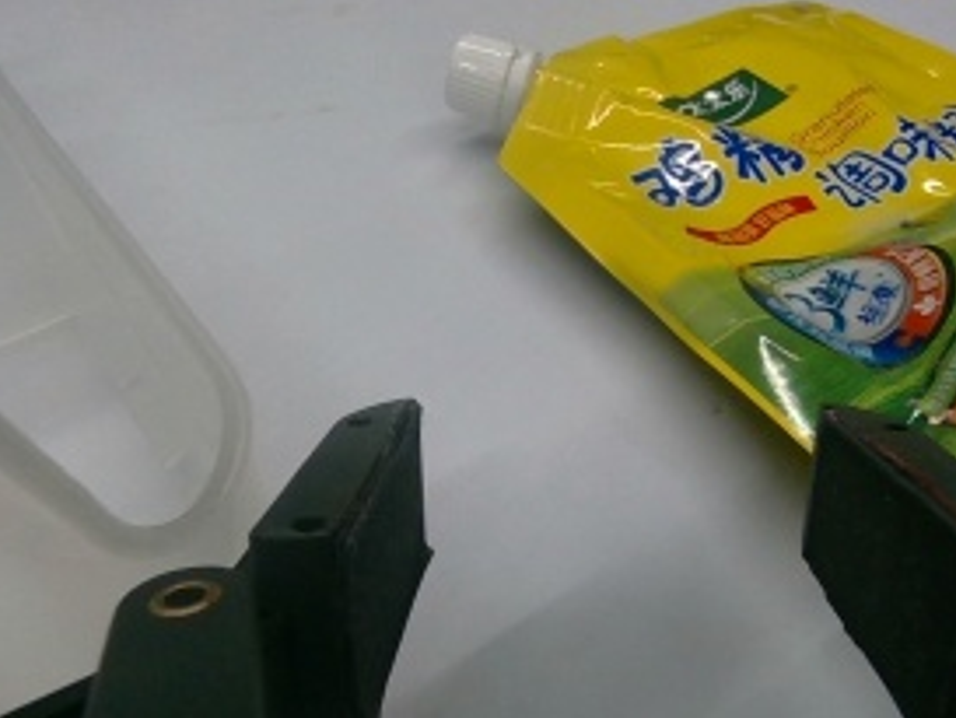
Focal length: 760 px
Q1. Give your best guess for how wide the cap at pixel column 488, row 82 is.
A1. roughly 2.0 cm

